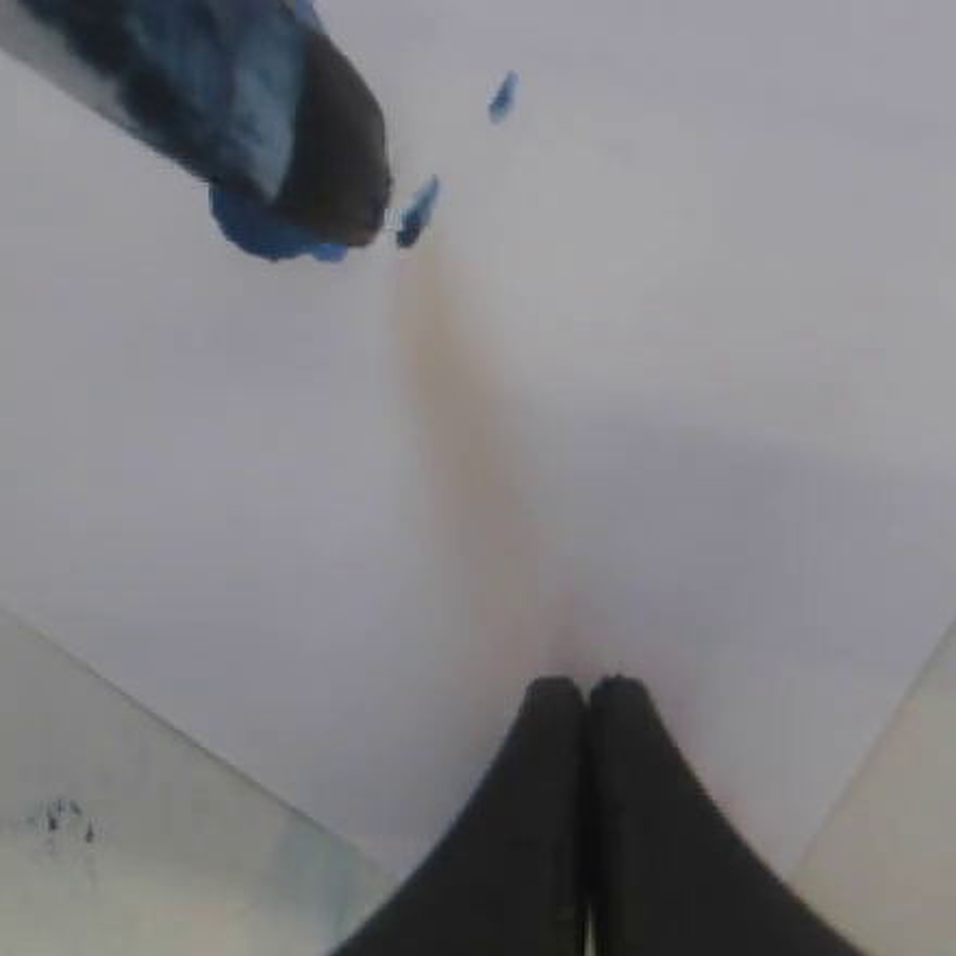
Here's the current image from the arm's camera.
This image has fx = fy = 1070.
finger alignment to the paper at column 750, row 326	0.8 inches right and 1.6 inches up
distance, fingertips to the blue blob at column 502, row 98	3.3 inches
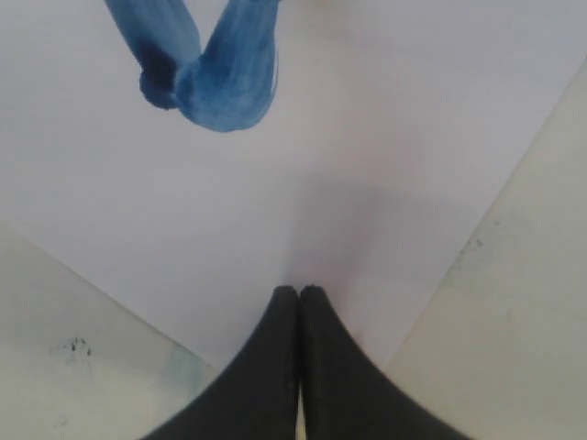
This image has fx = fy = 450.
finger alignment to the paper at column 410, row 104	1.4 inches right and 2.0 inches up
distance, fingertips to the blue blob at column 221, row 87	2.8 inches
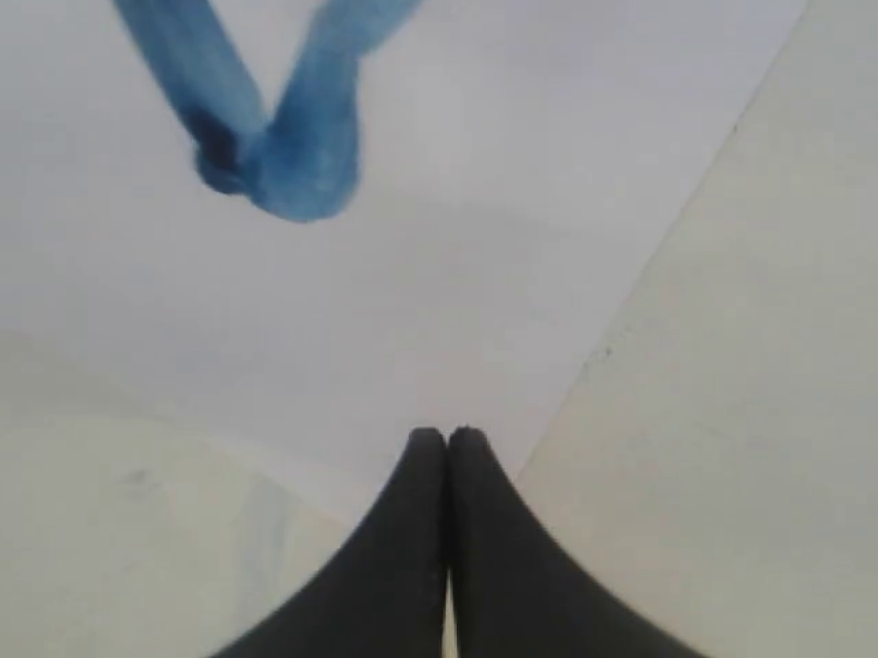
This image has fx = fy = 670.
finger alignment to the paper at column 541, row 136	1.0 inches right and 2.0 inches up
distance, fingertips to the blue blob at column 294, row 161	3.5 inches
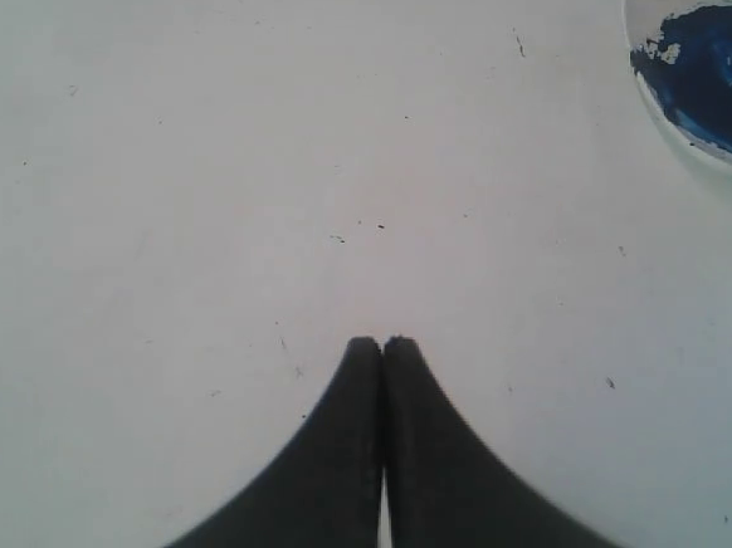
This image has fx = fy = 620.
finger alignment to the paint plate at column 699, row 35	8.4 inches right and 1.6 inches up
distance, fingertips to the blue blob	13.3 inches
